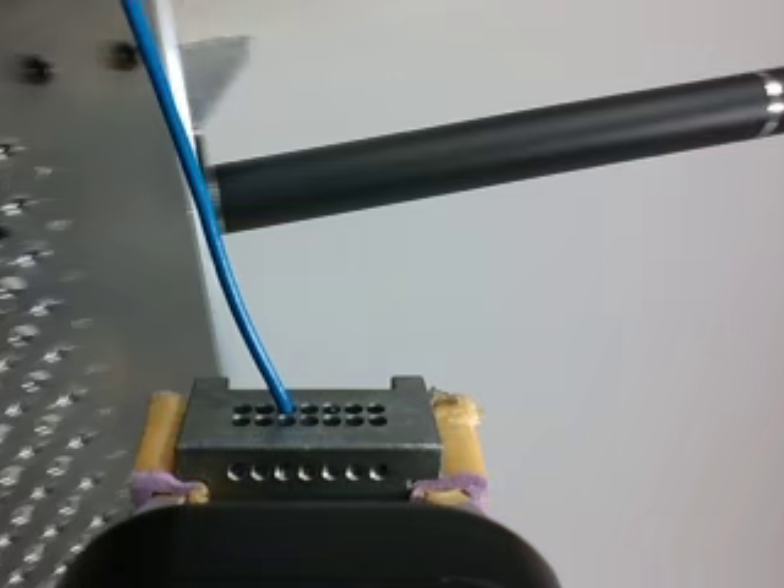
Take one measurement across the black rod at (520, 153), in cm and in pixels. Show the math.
Actual size ≈ 2.9 cm
Opposite edges: (514, 113), (525, 178)
Size in pixels = √((525 − 514)² + (178 − 113)²) = 66 px
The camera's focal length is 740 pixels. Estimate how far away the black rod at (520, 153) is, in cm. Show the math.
Distance = focal length × actual size / size in pixels = 740 × 2.9 / 66 = 32.5 cm
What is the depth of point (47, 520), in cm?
31.9
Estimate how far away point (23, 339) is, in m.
0.290
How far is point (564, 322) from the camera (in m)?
0.392
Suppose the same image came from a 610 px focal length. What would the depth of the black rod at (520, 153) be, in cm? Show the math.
Distance = focal length × actual size / size in pixels = 610 × 2.9 / 66 = 26.8 cm
